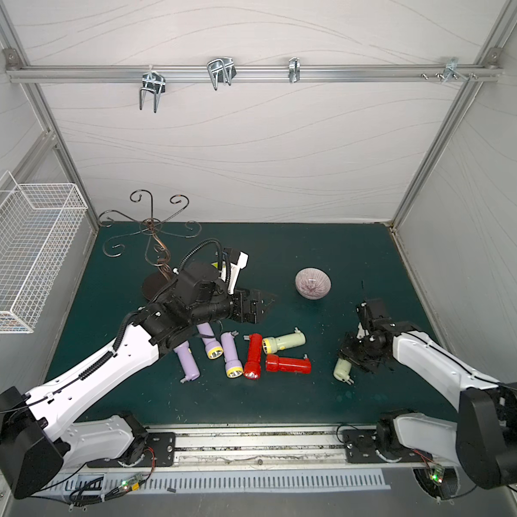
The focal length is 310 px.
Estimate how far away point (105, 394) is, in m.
0.479
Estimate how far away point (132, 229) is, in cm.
79.3
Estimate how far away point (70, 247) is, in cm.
74.7
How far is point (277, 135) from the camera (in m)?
0.987
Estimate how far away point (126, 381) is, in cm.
50.0
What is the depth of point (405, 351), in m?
0.594
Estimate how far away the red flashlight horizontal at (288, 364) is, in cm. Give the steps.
Physical size ≈ 12.3 cm
Opposite edges: (266, 361), (309, 367)
Apparent size = √((309 − 266)² + (367 − 361)²) = 43 px
Distance from the camera = focal length × physical size / apparent size = 310 × 12.3 / 43 = 88.7 cm
